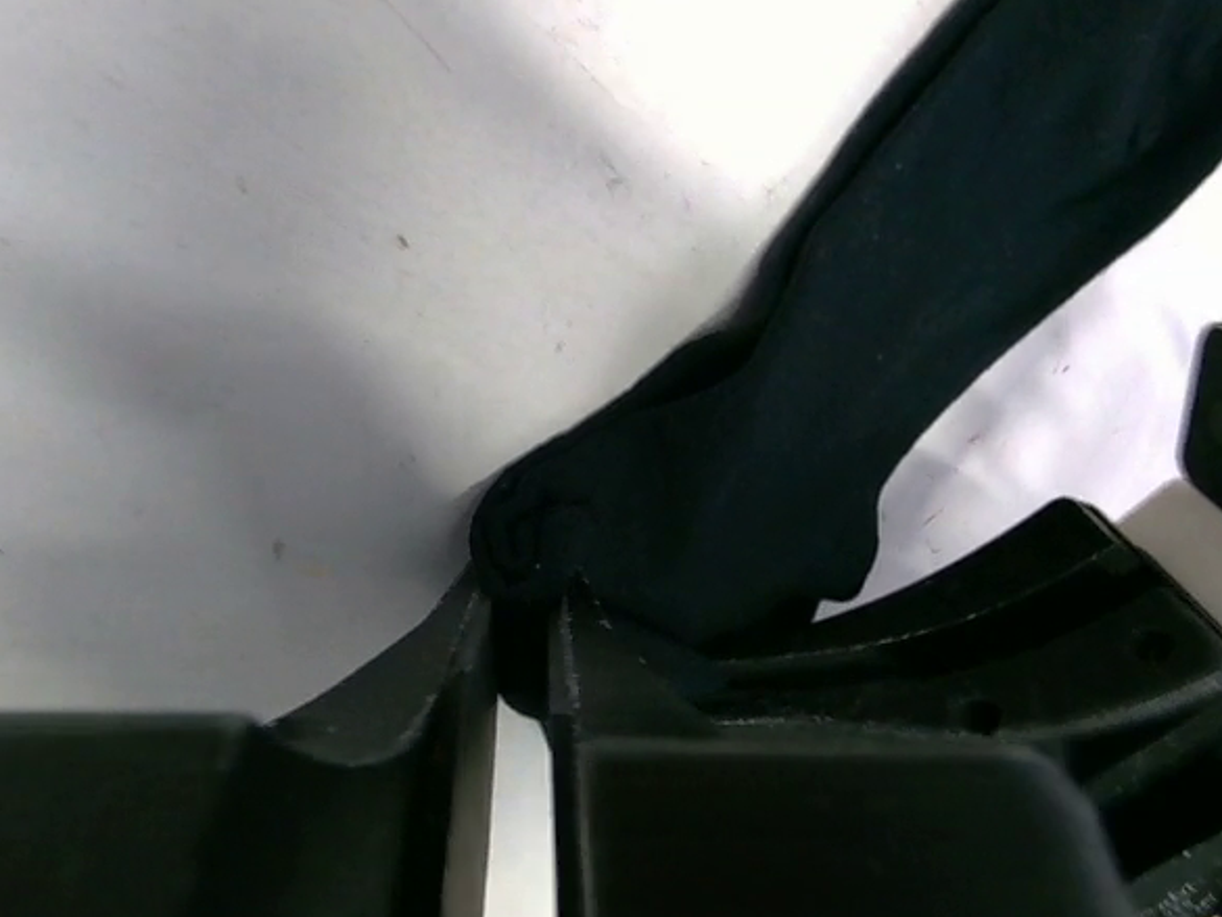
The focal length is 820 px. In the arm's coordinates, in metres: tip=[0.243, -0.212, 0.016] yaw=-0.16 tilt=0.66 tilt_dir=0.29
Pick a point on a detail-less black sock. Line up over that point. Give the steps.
Detail-less black sock: pixel (1058, 111)
Spot straight below the gripper: (501, 550)
Gap right in the picture: about 0.131 m
Gap up in the picture: about 0.067 m
Picture right, in the arm's axes = (cos(yaw), sin(yaw)) = (cos(-0.16), sin(-0.16)) = (0.987, -0.159)
Picture up, in the arm's axes = (-sin(yaw), cos(yaw)) = (0.159, 0.987)
Move = gap right * picture right + gap up * picture up = 0.131 * (0.987, -0.159) + 0.067 * (0.159, 0.987) = (0.140, 0.045) m
Goal = tip + move = (0.243, -0.212) + (0.140, 0.045) = (0.383, -0.167) m
Length of the move = sqrt(0.140^2 + 0.045^2) = 0.147 m
Lined up before the move (within 0.02 m)? 0.147 >= 0.02, so no
